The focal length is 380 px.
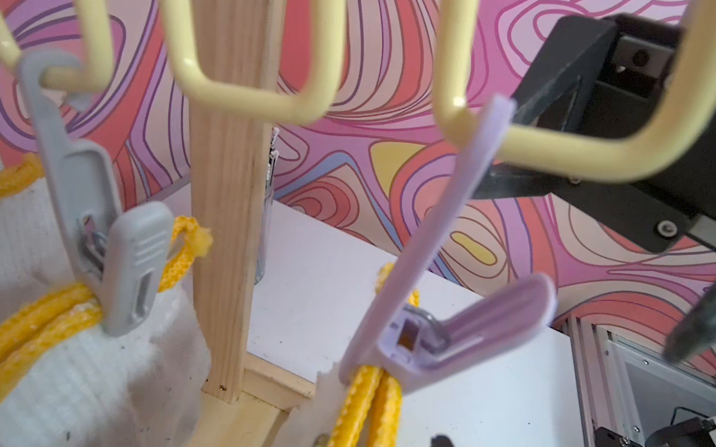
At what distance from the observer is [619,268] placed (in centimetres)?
58.1

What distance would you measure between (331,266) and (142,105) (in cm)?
34.8

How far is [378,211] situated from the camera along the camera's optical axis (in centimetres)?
69.5

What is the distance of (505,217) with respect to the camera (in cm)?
61.2

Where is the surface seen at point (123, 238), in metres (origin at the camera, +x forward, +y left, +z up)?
(0.109, 0.065, -0.004)

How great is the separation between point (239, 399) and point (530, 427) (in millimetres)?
364

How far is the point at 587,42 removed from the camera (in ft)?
0.450

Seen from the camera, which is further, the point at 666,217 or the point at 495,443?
the point at 495,443

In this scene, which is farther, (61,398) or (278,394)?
(278,394)

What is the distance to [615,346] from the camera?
61.3 centimetres

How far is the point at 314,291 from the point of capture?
0.553 m

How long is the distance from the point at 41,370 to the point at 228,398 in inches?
12.45

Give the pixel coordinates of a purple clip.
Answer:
(428,346)

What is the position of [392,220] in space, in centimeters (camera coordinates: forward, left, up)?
(69.2, -6.6, 0.3)

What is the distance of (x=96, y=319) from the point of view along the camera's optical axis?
0.122 m

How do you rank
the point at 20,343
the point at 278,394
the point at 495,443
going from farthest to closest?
the point at 495,443 > the point at 278,394 > the point at 20,343

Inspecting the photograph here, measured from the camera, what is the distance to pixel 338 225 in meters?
0.746
